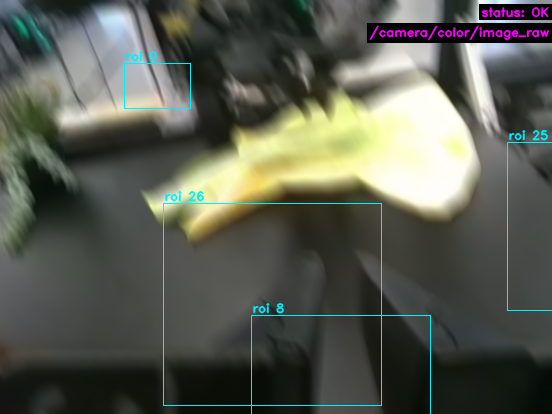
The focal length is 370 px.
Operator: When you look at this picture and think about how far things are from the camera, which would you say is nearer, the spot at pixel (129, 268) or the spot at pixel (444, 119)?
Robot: spot at pixel (129, 268)
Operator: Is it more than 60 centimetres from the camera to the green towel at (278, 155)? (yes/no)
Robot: No.
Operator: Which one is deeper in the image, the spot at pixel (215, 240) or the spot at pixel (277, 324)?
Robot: spot at pixel (215, 240)
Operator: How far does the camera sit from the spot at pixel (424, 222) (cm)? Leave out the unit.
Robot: 35.1
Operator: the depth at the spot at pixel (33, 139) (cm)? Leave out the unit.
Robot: 48.4
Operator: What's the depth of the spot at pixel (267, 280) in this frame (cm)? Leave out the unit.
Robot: 33.2
